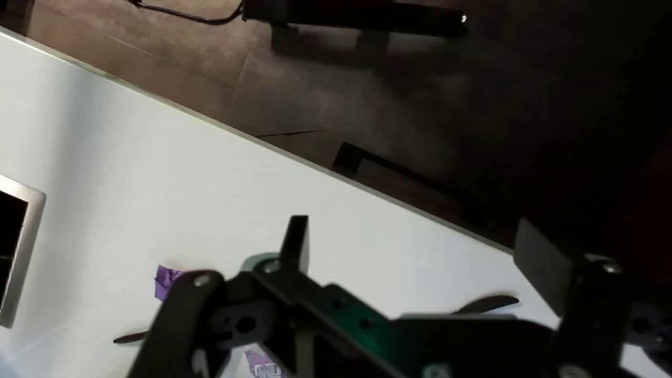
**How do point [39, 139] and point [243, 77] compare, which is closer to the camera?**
Point [39, 139].

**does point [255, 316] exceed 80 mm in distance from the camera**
Yes.

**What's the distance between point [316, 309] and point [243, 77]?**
Around 1288 mm.

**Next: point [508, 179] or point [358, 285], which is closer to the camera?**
Point [358, 285].

